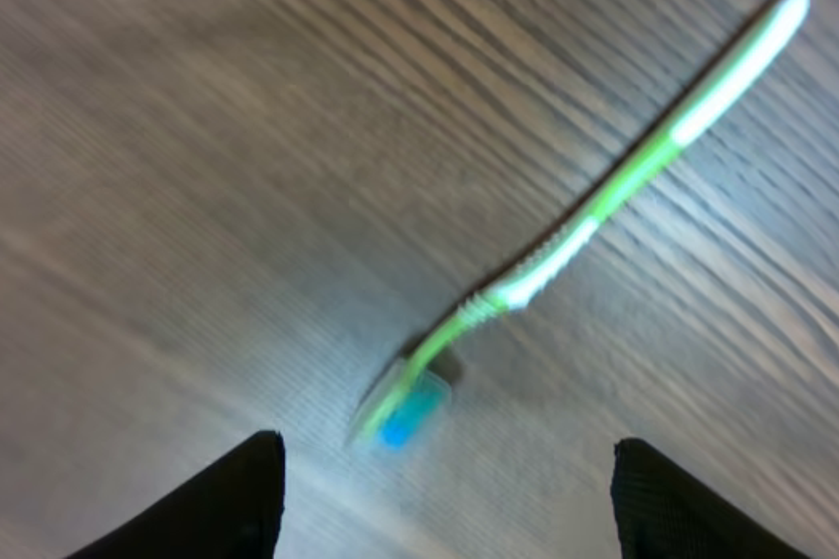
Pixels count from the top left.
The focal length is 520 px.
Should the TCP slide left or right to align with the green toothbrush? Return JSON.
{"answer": "right"}
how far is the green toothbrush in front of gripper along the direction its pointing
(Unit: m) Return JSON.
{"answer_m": 0.076}
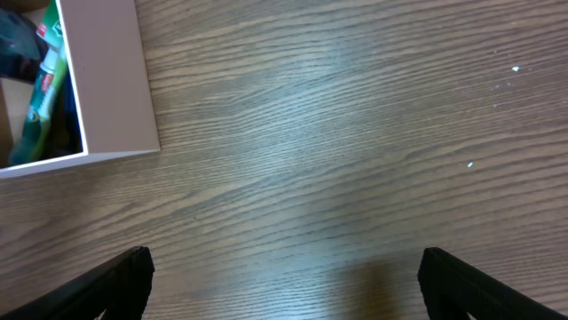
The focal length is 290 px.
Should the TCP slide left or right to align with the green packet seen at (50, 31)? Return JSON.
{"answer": "left"}
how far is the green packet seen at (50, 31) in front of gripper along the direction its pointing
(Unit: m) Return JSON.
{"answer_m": 0.245}
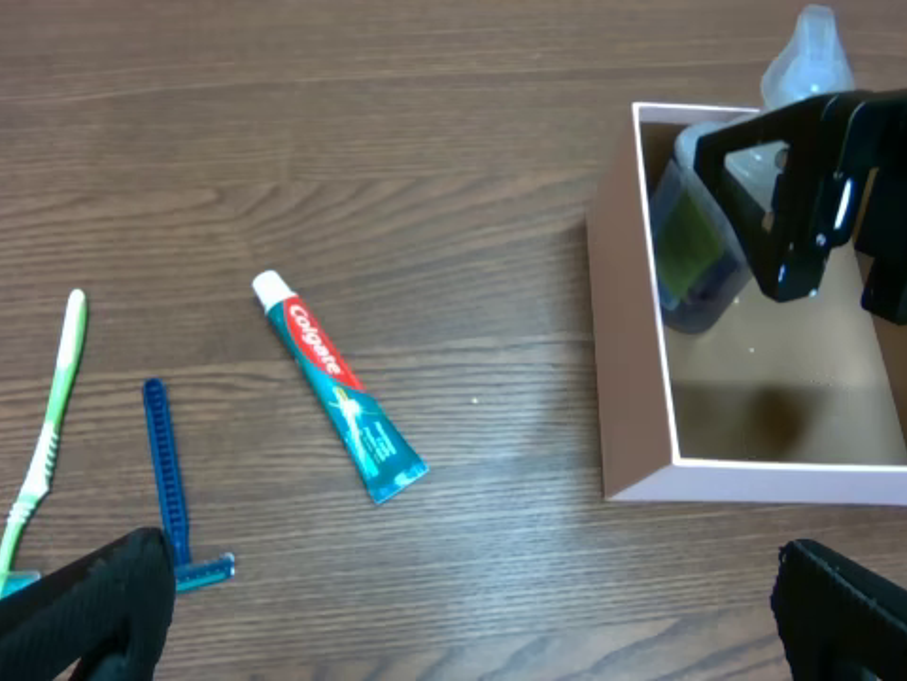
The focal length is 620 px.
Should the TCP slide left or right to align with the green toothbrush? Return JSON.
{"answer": "left"}
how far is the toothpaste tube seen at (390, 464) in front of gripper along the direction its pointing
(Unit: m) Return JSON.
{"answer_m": 0.190}
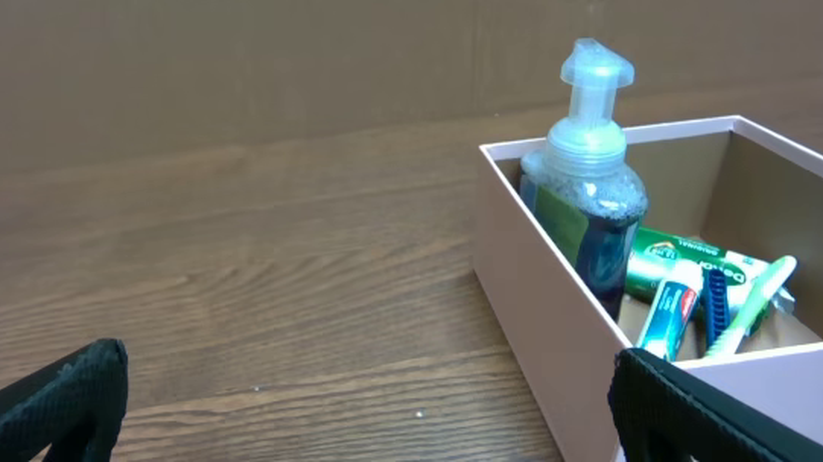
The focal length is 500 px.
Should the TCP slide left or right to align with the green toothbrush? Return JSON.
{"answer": "right"}
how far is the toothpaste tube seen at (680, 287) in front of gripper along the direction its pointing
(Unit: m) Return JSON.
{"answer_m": 0.162}
